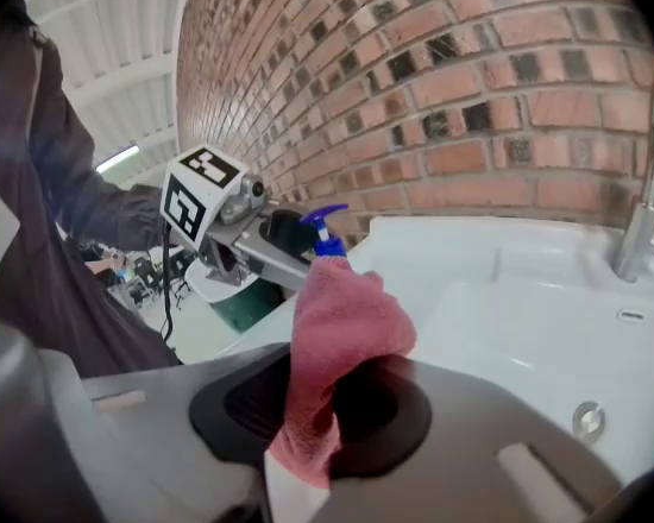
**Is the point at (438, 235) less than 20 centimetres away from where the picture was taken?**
no

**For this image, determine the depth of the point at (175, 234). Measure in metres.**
0.157 metres

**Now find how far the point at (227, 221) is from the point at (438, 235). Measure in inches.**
14.2 inches

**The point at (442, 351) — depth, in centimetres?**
18.5 centimetres

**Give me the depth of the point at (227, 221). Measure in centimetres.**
15.4 centimetres

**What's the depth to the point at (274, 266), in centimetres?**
16.2 centimetres

